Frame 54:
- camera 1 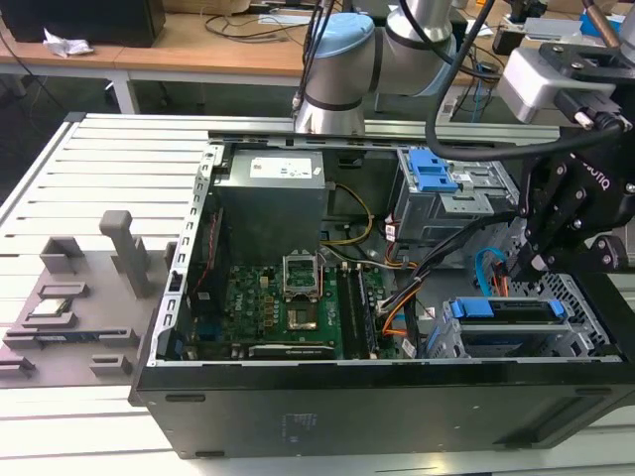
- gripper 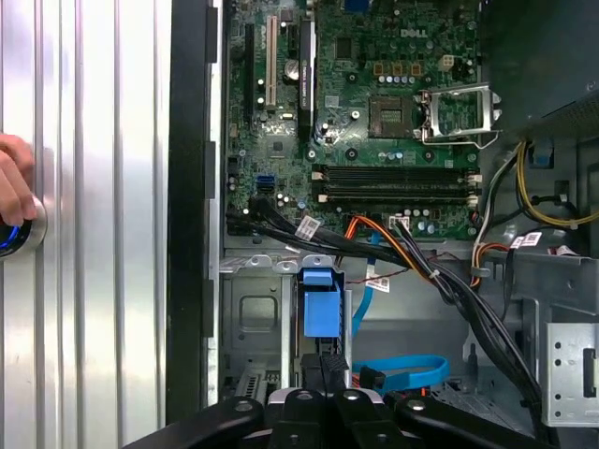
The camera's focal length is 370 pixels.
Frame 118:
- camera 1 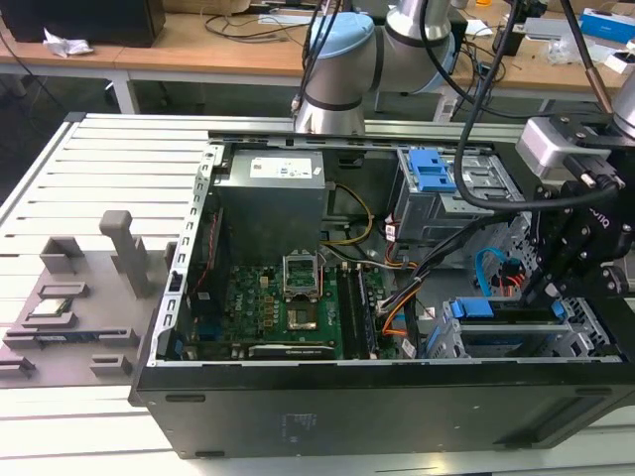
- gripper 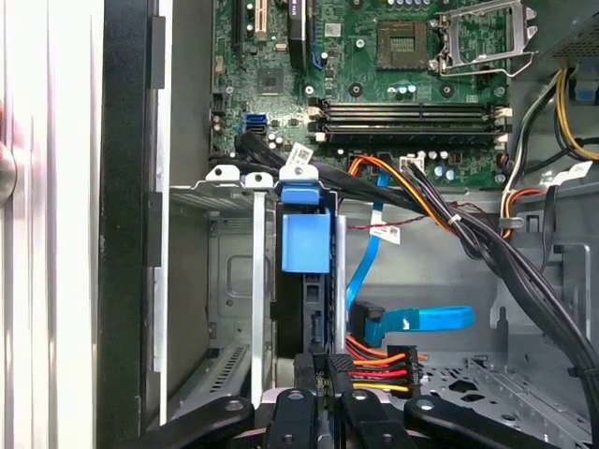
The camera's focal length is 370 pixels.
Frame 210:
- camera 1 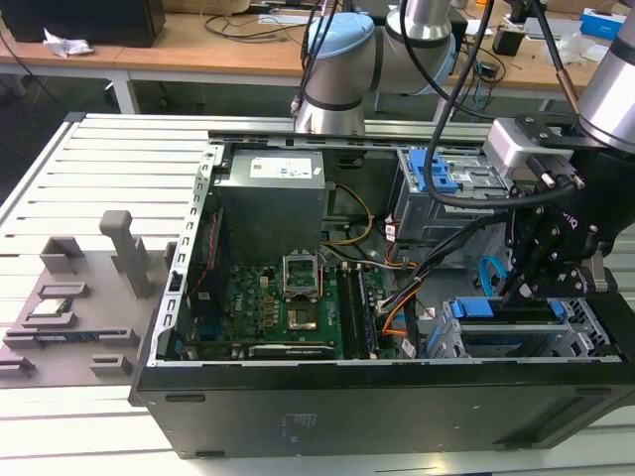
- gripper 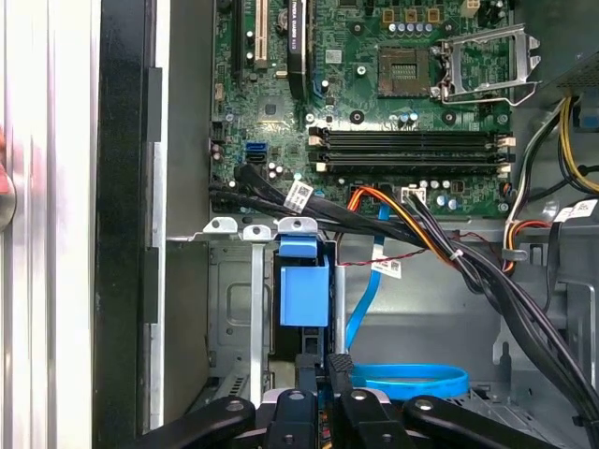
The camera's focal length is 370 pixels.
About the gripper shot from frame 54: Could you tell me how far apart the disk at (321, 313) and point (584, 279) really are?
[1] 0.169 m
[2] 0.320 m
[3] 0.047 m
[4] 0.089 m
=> [1]
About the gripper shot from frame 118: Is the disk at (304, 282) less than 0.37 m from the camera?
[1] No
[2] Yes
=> [2]
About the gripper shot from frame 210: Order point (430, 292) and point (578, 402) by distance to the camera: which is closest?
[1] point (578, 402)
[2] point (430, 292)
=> [1]
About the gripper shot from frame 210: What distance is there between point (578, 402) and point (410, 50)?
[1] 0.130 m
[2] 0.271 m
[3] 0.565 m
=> [2]
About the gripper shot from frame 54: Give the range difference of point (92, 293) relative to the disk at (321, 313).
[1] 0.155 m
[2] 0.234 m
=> [1]
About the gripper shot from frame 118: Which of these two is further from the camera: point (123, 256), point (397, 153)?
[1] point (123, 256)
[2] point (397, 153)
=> [2]
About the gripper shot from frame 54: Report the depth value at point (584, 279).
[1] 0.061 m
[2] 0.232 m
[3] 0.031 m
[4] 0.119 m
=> [2]
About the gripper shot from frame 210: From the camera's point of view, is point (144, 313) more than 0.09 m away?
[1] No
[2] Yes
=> [2]
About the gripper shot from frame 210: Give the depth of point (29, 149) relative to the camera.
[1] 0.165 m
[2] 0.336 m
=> [2]
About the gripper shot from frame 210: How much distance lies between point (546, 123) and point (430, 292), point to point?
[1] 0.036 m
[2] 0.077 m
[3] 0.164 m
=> [3]
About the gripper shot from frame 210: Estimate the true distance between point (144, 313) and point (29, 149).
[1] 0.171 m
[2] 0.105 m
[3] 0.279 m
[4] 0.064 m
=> [3]
